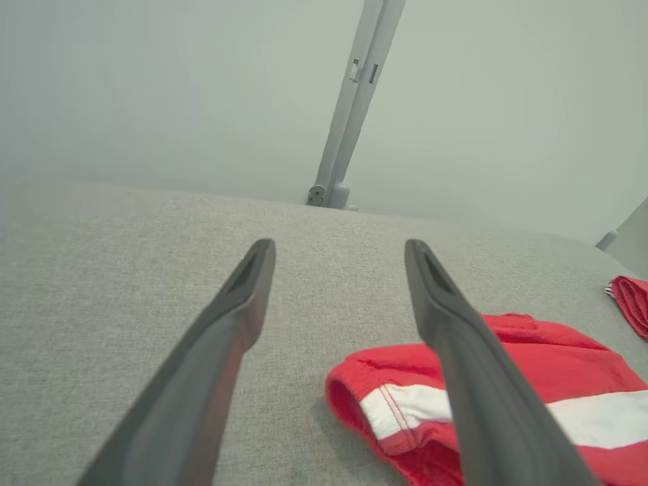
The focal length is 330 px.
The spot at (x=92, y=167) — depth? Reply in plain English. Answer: 62.2 cm, roughly.
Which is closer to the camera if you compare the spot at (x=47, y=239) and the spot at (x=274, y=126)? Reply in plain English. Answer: The spot at (x=47, y=239).
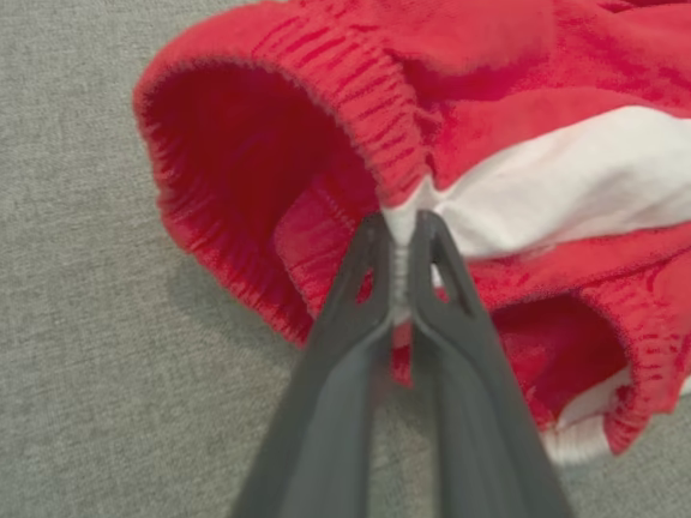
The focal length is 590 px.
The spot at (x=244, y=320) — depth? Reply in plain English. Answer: 15.1 cm, roughly.
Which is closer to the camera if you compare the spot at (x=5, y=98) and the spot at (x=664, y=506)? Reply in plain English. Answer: The spot at (x=664, y=506).
